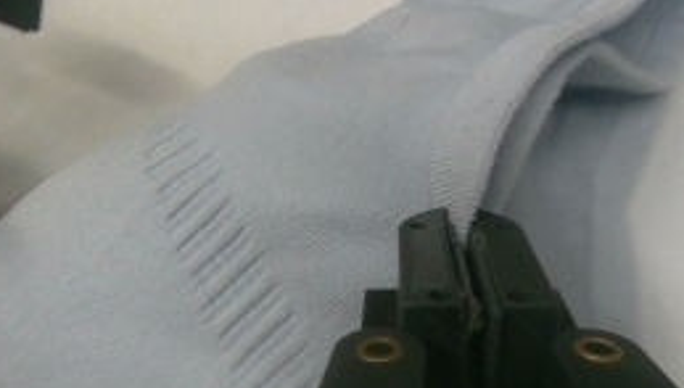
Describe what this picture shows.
A black gripper with two jaws is closed on the edge of a light blue, ribbed piece of fabric lying on a pale surface.

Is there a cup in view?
No, there isn't.

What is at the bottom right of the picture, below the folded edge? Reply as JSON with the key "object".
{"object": "black gripper"}

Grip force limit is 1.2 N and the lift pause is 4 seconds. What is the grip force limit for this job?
1.2 N

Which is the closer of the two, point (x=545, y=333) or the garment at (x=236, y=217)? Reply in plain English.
I'd say point (x=545, y=333).

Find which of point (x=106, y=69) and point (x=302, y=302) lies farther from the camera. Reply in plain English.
Point (x=106, y=69) is the farther one.

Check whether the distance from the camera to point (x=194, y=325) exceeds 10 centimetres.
Yes.

